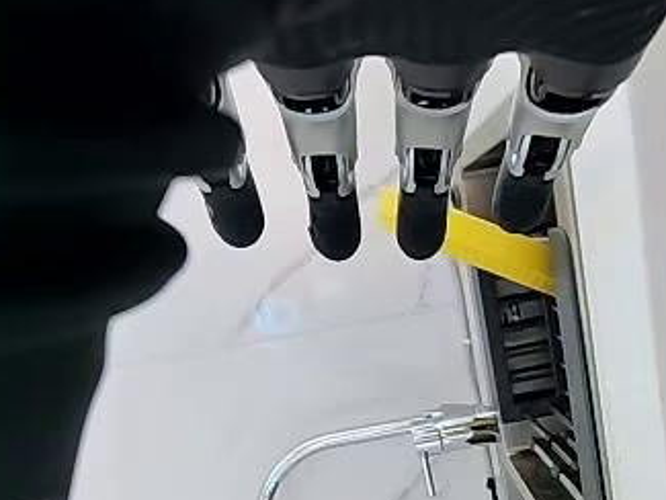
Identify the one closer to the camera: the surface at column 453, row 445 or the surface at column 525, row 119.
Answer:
The surface at column 525, row 119.
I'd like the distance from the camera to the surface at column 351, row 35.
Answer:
8.8 centimeters.
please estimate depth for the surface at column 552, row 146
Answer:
14.0 centimeters.
